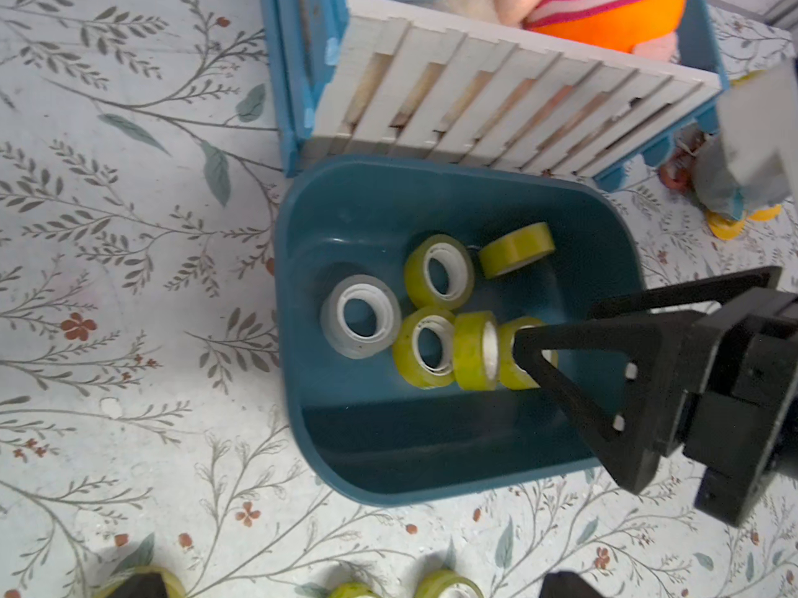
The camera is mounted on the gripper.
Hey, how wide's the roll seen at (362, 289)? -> roughly 4.9 cm
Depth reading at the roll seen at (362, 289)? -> roughly 26.1 cm
